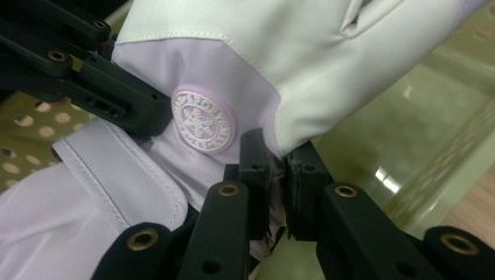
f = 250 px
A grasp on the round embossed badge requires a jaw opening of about 0.022 m.
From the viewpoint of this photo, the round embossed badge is 0.092 m away.
